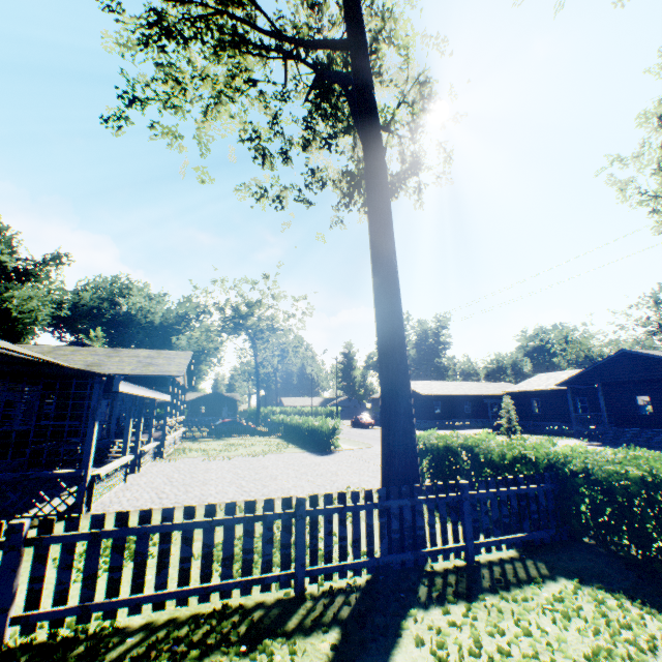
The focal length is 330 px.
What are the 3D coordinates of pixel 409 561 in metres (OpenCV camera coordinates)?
(1.28, 3.78, 5.44)

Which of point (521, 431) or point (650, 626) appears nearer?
point (650, 626)

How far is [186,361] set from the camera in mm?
21375

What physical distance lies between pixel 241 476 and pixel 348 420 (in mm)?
64785

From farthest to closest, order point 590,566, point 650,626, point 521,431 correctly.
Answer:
point 521,431 → point 590,566 → point 650,626

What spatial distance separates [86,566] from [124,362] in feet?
59.2

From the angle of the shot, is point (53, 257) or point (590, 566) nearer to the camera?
point (590, 566)

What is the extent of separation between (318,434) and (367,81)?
19301 mm

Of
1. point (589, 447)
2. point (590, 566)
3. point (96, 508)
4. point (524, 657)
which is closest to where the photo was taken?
point (524, 657)

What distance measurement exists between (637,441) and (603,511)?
76.9 feet

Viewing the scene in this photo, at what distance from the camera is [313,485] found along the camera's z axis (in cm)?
1153

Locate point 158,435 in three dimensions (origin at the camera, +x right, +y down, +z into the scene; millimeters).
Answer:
(-10902, 6646, 20953)

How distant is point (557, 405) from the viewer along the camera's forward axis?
3422 centimetres

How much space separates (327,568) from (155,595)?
7.64 ft

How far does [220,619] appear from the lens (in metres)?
4.16

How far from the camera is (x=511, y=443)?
25.5 feet

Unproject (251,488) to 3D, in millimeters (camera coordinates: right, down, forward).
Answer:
(-2663, 5309, 11141)

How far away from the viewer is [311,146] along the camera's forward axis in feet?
35.5

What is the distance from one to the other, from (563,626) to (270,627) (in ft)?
11.6

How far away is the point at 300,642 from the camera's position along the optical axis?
3781 mm

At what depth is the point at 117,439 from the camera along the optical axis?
1891cm

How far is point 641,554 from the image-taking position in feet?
17.5

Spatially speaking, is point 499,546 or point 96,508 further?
point 96,508
